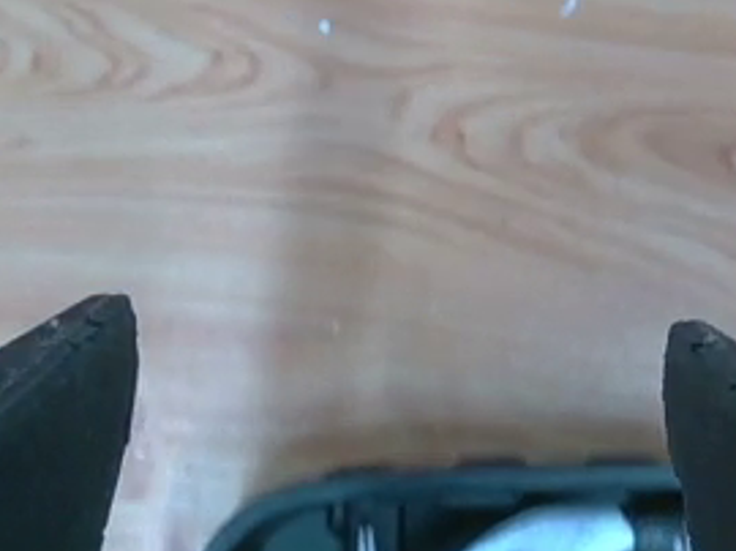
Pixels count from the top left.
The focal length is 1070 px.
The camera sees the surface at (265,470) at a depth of 27.8 centimeters.
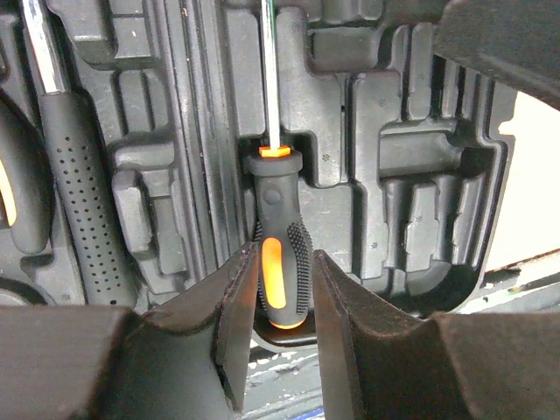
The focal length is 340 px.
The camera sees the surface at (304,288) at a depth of 17.4 centimeters.
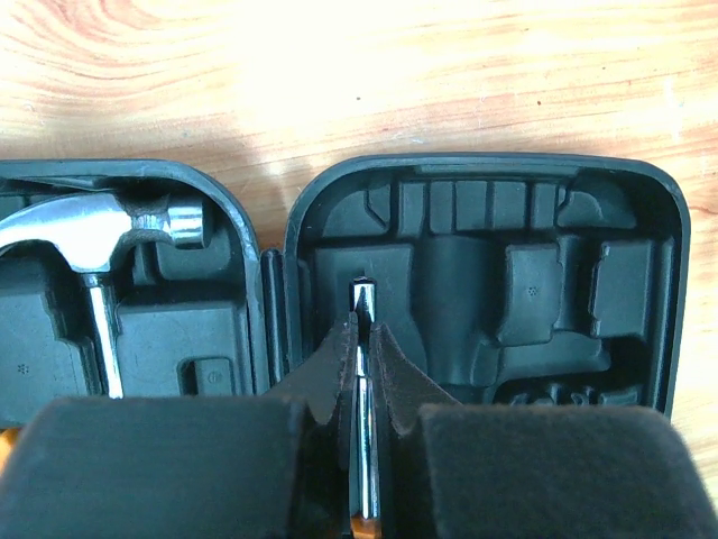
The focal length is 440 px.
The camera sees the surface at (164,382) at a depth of 13.5 centimeters.
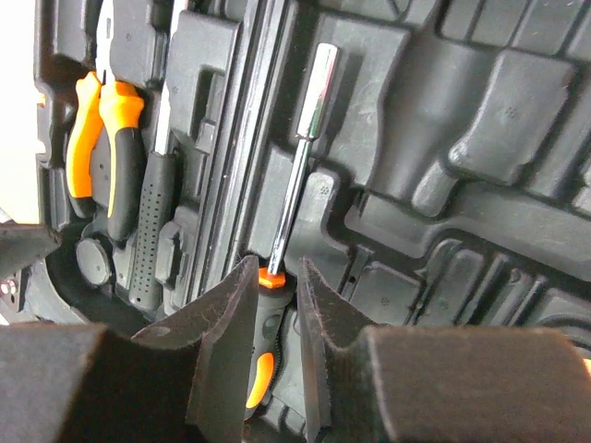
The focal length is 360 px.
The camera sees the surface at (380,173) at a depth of 14.3 centimeters.
